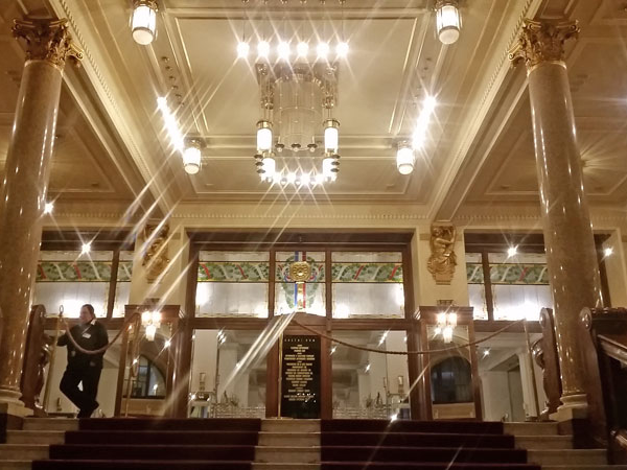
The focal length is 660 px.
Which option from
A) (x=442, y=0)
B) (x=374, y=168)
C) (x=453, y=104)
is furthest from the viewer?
(x=374, y=168)

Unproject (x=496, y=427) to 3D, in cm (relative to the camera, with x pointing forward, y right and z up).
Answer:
(572, 159, -167)

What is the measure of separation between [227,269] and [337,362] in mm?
3759

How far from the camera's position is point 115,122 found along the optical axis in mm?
8870

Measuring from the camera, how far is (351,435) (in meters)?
5.49

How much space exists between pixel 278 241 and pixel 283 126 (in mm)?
4776

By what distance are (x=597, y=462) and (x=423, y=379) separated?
6671 mm

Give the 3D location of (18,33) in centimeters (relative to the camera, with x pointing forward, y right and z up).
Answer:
(675, -304, 207)

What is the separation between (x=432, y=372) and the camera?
11.7 m

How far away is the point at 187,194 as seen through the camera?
12536 mm

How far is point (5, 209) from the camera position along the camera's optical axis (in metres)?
6.09

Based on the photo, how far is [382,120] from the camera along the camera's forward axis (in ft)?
33.8

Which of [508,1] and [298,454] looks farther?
[508,1]

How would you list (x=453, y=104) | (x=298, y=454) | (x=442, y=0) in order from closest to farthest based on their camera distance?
(x=298, y=454) < (x=442, y=0) < (x=453, y=104)

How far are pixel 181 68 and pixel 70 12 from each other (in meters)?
1.85

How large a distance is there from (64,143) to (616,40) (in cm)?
763

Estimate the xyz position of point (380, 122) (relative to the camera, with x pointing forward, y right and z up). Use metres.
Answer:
(10.38, 1.06, 1.77)

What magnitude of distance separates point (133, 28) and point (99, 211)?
640 centimetres

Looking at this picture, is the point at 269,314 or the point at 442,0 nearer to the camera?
the point at 442,0

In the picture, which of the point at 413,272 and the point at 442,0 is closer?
the point at 442,0

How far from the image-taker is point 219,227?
12.7 meters

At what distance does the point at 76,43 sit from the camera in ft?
23.7

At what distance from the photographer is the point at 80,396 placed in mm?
7315
